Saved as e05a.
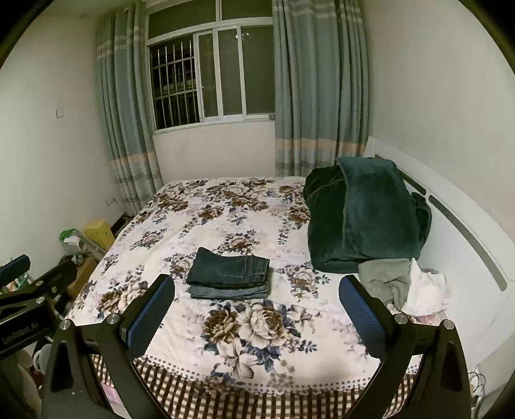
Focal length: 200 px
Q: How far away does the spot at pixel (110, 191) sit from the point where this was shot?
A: About 1.95m from the camera.
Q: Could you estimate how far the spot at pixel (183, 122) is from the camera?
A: It's roughly 1.98m from the lens.
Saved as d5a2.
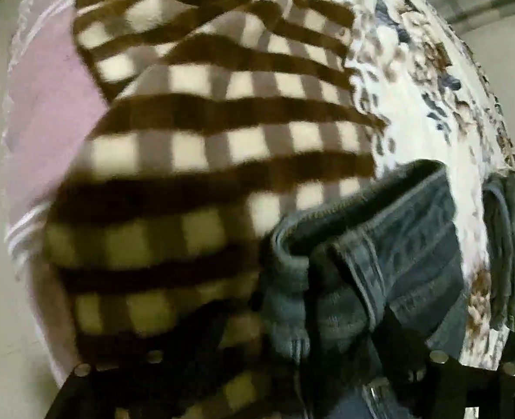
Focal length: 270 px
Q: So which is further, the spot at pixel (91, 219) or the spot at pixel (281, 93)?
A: Looks like the spot at pixel (281, 93).
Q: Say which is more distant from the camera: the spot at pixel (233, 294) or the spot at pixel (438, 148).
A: the spot at pixel (438, 148)
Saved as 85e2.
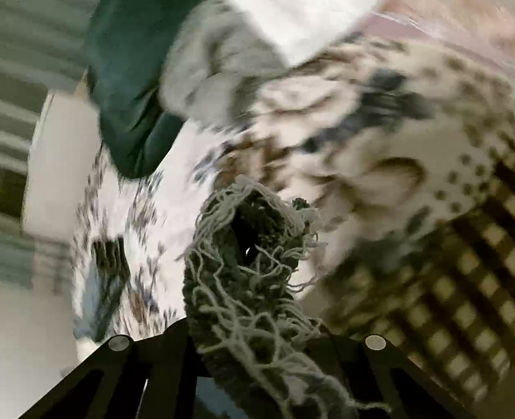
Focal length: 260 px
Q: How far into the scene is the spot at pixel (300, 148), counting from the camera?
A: Depth: 0.35m.
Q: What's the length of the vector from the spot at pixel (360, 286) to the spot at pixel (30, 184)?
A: They're about 2.23m apart.
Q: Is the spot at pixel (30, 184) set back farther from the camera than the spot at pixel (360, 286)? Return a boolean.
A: True
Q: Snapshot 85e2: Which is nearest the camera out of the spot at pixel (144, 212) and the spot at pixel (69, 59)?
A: I'd say the spot at pixel (144, 212).
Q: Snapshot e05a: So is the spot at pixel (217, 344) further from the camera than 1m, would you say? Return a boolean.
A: False
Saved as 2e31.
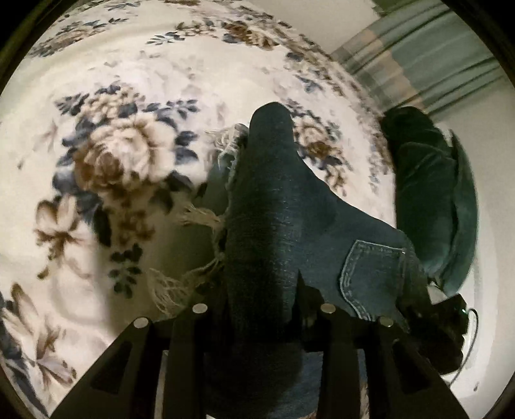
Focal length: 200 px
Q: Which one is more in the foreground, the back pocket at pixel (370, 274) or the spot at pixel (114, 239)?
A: The spot at pixel (114, 239) is nearer the lens.
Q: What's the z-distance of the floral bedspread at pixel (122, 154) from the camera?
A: Close to 0.16m.
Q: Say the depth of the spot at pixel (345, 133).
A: About 0.45m from the camera.
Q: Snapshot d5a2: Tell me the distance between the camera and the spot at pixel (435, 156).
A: 0.24m, roughly.
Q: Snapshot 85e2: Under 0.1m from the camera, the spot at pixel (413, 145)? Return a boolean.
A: False
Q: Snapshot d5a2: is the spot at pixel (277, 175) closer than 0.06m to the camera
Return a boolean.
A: False
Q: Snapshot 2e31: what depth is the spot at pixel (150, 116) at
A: The depth is 0.19m.
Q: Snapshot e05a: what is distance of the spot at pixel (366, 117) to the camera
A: About 1.45m.
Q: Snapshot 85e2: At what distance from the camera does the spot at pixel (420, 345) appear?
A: Around 0.18m.
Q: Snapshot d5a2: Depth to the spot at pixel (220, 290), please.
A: About 0.11m from the camera.
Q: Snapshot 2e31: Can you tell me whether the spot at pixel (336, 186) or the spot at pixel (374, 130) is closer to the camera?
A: The closer one is the spot at pixel (336, 186).
